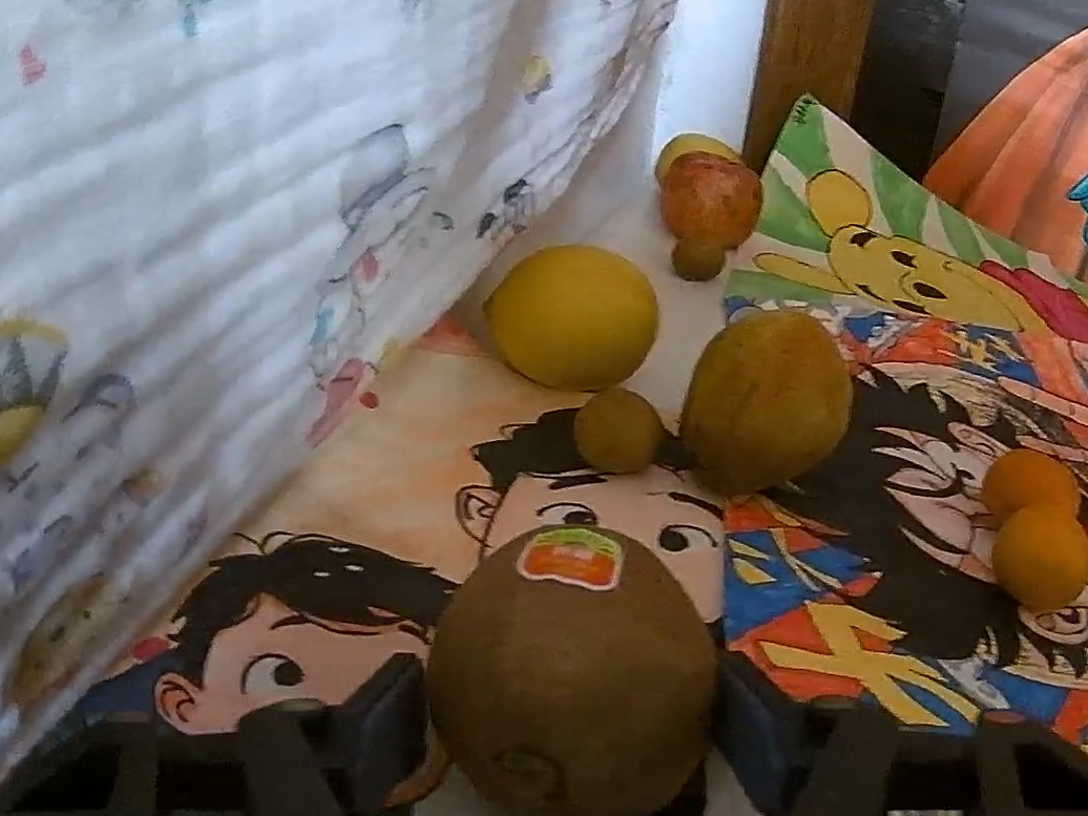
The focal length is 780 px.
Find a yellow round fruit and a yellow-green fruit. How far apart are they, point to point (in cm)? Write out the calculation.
Yellow round fruit: pixel (1041, 556), depth ≈ 20.7 cm
Yellow-green fruit: pixel (573, 313), depth ≈ 26.6 cm
Difference in the image plane ≈ 16.5 cm
Depth difference = 26.6 − 20.7 = 5.9 cm
Straight-line distance = √(difference in the image plane² + depth difference²) = √(16.5² + 5.9²) = 17.5 cm
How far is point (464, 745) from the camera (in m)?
0.123
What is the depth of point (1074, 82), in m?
0.580
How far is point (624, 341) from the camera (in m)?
0.271
